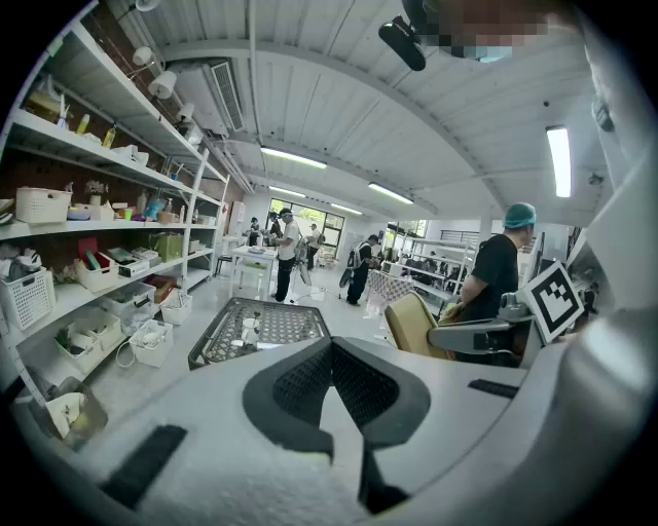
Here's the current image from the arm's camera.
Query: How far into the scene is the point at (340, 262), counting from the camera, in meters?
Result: 5.068 meters
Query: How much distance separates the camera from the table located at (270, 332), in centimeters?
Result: 73.0 centimeters
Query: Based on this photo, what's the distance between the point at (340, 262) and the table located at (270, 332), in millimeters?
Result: 4405 millimeters
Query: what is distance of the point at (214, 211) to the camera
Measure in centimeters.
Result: 237.3 centimeters
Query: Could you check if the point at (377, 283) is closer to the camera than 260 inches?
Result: yes
